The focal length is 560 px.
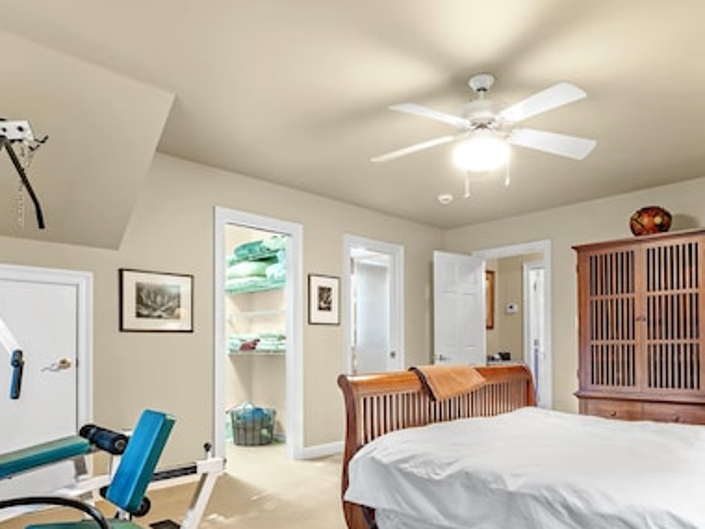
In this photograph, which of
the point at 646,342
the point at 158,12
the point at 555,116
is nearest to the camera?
the point at 158,12

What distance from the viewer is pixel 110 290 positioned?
4.17 meters

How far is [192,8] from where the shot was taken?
2.57m

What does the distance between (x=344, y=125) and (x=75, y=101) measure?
166 centimetres

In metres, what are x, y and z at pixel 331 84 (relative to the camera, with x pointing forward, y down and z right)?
(3.30, -1.03, -0.13)

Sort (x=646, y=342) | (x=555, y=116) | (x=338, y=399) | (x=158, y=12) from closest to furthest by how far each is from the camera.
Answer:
(x=158, y=12)
(x=555, y=116)
(x=646, y=342)
(x=338, y=399)

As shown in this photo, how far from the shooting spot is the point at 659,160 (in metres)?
4.61

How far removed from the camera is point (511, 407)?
349cm

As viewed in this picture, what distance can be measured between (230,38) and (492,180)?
3073 millimetres

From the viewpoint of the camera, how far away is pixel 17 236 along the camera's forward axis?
3777 millimetres

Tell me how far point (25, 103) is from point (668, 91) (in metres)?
3.69

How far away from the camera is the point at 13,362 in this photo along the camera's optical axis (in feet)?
7.04

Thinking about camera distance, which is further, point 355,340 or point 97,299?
point 355,340

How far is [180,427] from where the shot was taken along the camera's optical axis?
4.42 meters

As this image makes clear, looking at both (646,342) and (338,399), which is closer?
(646,342)

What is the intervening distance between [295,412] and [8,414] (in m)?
2.44

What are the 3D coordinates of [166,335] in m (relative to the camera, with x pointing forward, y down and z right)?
(4.44, 0.58, -1.50)

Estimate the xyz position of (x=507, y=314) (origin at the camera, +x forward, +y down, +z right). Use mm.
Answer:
(7894, 730, 2199)

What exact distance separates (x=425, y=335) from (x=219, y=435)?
293cm

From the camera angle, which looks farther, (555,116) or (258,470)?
(258,470)

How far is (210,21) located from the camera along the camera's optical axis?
268 cm

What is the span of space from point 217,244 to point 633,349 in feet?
12.1

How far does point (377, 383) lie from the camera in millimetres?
2620
